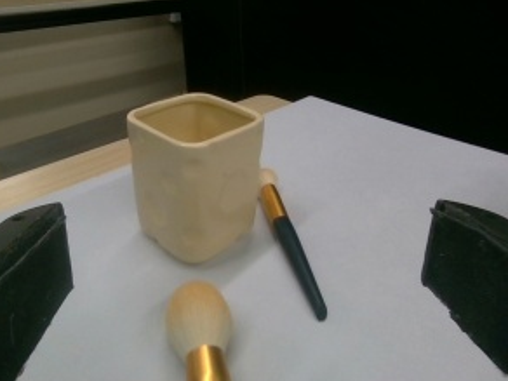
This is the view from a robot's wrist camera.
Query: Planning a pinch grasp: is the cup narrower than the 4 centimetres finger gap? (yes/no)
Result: no
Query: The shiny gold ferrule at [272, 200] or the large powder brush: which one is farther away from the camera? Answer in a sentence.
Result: I think the shiny gold ferrule.
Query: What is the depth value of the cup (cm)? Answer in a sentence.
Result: I'd estimate 32.4 centimetres.
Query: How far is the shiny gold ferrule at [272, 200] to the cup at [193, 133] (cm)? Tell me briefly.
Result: 9.5 centimetres or so.
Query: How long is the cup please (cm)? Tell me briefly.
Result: Looks like 13.5 centimetres.
